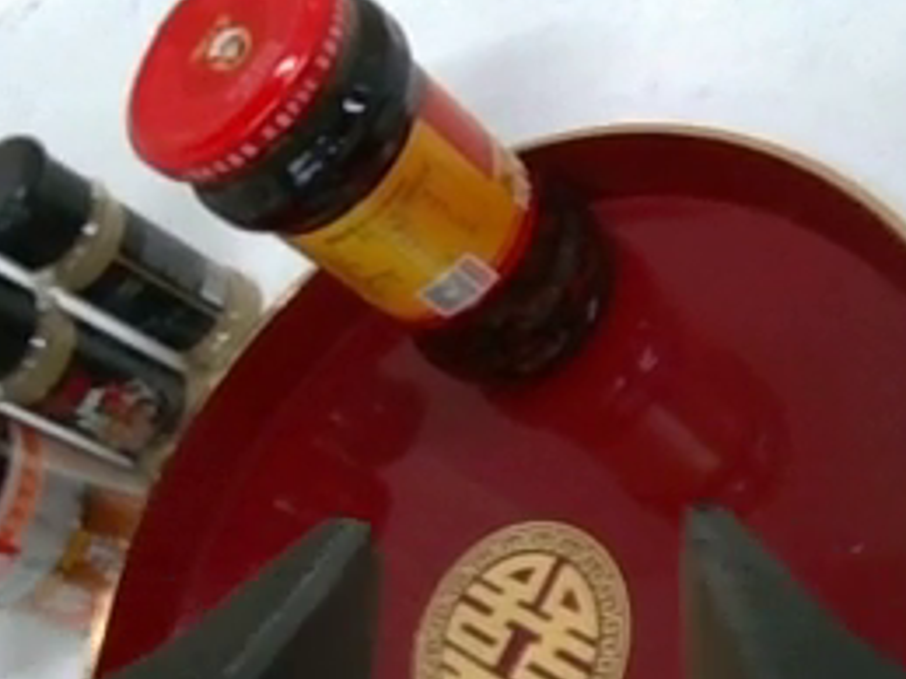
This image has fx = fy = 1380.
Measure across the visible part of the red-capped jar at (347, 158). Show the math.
True size ≈ 14.3 cm
Edges: (175, 7), (569, 354)
Size in pixels = √((569 - 175)² + (354 - 7)²) = 525 px
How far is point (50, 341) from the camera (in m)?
0.439
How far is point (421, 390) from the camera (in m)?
0.438
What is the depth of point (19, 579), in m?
0.444
